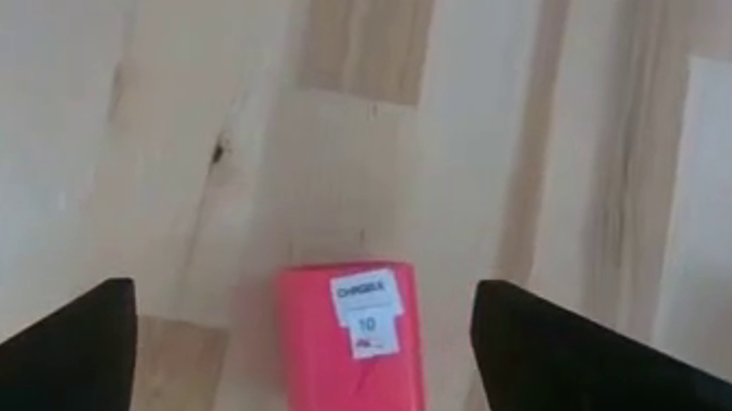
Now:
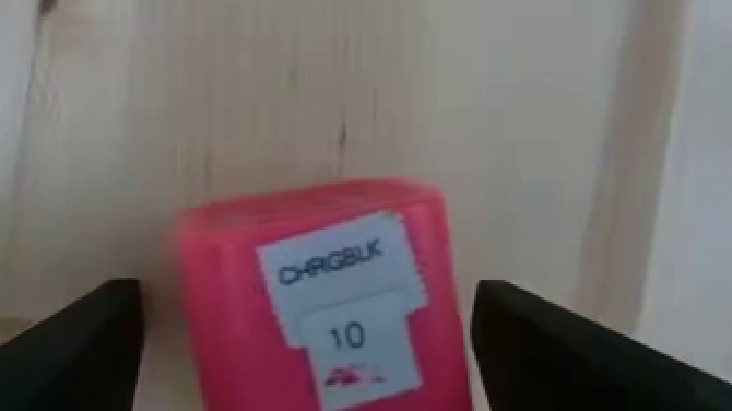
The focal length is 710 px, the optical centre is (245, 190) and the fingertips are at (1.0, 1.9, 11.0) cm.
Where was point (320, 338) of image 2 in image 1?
[355, 323]
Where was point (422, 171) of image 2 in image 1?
[403, 254]
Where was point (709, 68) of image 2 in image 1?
[555, 215]
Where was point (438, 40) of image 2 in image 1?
[414, 189]
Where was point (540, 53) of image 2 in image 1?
[466, 199]
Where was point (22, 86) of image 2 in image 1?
[198, 200]
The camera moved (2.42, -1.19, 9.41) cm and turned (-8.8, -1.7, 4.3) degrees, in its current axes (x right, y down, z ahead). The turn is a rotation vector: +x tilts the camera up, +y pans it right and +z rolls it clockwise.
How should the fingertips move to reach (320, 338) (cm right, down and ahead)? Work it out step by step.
In image 1: (355, 323)
Lens distortion: small
With the camera's turn undone = (355, 323) rotated by (8.8, 1.7, -4.3) degrees = (380, 204)
Parallax in y = 204 - 338 = -134 px
Pixels from centre = 204 - 190 = 14 px
Depth = (focal length * move down - pixels from centre * move ahead) / parallax = (710 * (-1.19) - 14 * 9.41) / (-134) = (-844.9 - 131.74) / (-134) = -976.64 / (-134) = 7.3 cm
Right of the camera = (x - centre x) * depth / focal length = (320 - 245) * 7.3 / 710 = 0.8 cm
Down from the camera = (y - centre y) * depth / focal length = (338 - 190) * 7.3 / 710 = 1.5 cm
From the fingertips = (right, down, depth) - fingertips = (0.8, 1.5, 7.3) - (1.0, 1.9, 11.0) = (-0.2, -0.4, -3.7) cm
Between the fingers? maybe
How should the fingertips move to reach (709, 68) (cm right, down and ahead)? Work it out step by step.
In image 1: (555, 215)
Lens distortion: small
With the camera's turn undone = (555, 215) rotated by (8.8, 1.7, -4.3) degrees = (580, 80)
Parallax in x = 580 - 709 = -129 px
Pixels from centre = 580 - 245 = 335 px
Depth = (focal length * move right - pixels from centre * move ahead) / parallax = (710 * 2.42 - 335 * 9.41) / (-129) = (1718.2 - 3152.35) / (-129) = -1434.15 / (-129) = 11.1 cm
Right of the camera = (x - centre x) * depth / focal length = (709 - 245) * 11.1 / 710 = 7.3 cm
Down from the camera = (y - centre y) * depth / focal length = (68 - 190) * 11.1 / 710 = -1.9 cm
From the fingertips = (right, down, depth) - fingertips = (7.3, -1.9, 11.1) - (1.0, 1.9, 11.0) = (6.3, -3.8, 0.1) cm
Between the fingers? no
